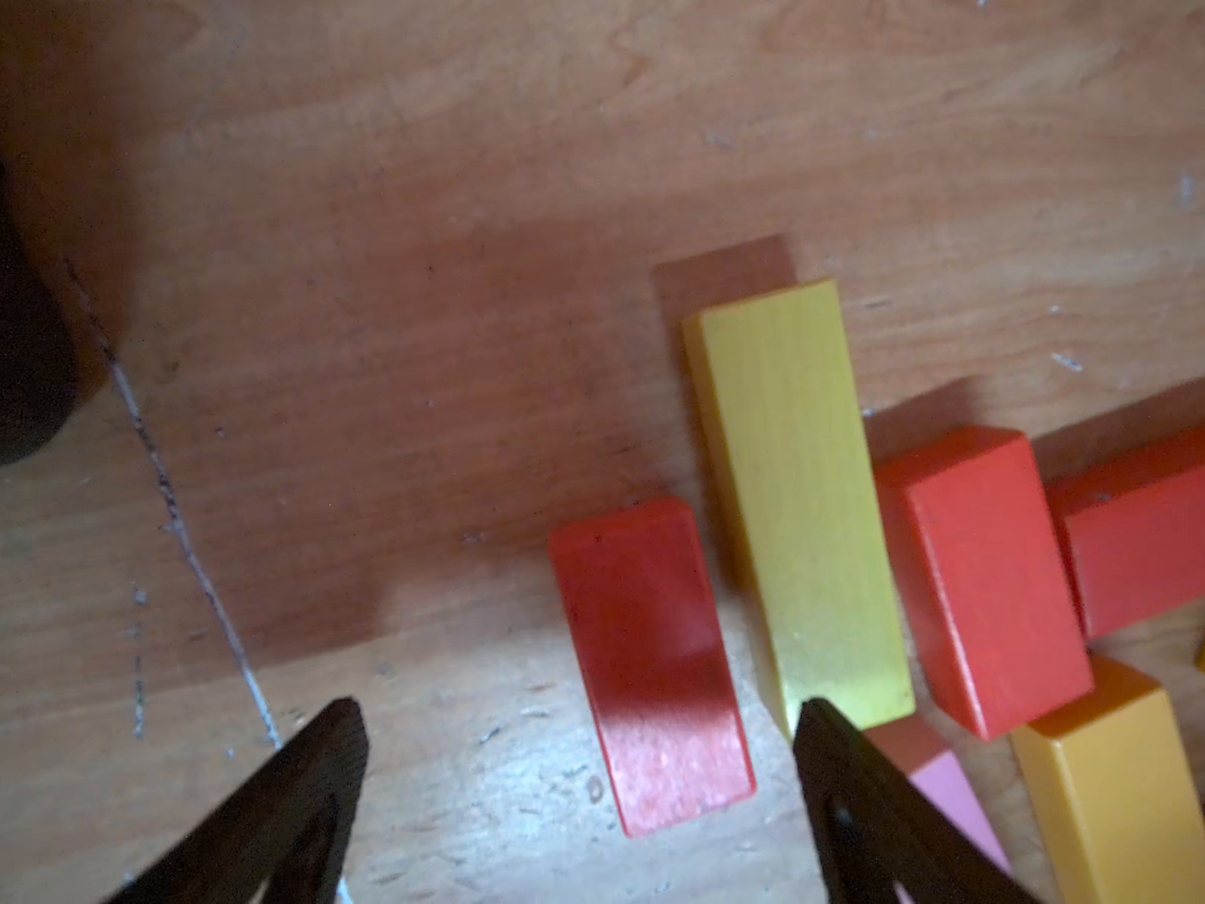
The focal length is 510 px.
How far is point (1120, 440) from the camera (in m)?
0.119
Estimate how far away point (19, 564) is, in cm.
10.4
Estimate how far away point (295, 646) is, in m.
0.110
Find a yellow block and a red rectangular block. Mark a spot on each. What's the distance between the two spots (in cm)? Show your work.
Yellow block: pixel (767, 346), depth: about 9.7 cm
Red rectangular block: pixel (1174, 519), depth: about 10.6 cm
Offset across the image: about 9.5 cm
Depth offset = 10.6 - 9.7 = 0.9 cm
Straight-line distance = sqrt(offset across the image^2 + depth offset^2) = sqrt(9.5^2 + 0.9^2) = 9.5 cm
